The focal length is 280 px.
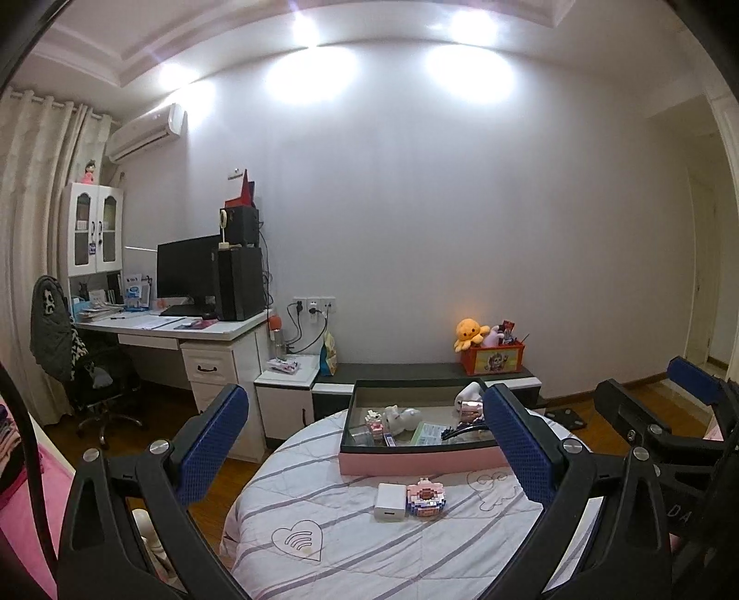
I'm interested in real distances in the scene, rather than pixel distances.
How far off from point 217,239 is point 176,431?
1222mm

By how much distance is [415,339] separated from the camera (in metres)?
1.570

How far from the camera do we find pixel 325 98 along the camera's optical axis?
1.398 metres

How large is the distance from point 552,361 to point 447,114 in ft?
5.483

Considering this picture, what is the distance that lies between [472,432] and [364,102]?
68.00 inches

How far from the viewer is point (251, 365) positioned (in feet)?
4.174

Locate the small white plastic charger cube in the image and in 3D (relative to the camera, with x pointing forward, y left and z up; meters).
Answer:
[391,501], at (0.291, -0.035, -0.247)

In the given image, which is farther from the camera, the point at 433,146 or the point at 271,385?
the point at 433,146

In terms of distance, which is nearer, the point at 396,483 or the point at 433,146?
the point at 396,483

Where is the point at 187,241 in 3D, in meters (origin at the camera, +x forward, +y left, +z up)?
(1.436, 1.046, 0.372)

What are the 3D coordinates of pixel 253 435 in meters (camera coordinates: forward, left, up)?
(1.227, 0.542, -0.648)

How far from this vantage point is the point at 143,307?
1627 millimetres

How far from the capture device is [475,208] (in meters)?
1.435

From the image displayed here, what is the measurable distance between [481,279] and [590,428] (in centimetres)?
120.5

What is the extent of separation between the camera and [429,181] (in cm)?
143.5

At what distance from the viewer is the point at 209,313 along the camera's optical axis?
137.6 centimetres

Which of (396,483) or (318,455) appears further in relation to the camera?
(318,455)

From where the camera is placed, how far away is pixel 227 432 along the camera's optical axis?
8.8 centimetres
